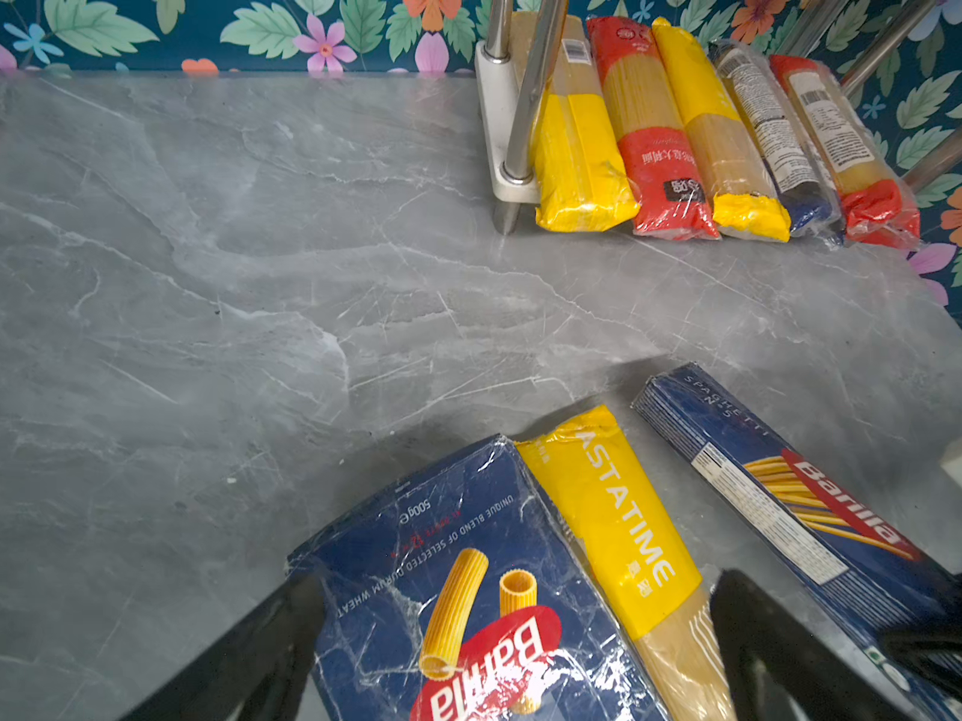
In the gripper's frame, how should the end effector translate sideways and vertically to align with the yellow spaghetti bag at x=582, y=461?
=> right by 4.3 centimeters / down by 11.1 centimeters
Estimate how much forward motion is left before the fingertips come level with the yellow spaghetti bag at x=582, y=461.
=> 17.6 centimeters
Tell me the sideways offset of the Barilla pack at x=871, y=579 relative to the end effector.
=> right by 19.6 centimeters
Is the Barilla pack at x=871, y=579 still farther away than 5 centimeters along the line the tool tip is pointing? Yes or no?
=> yes
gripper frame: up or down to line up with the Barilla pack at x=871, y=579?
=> down
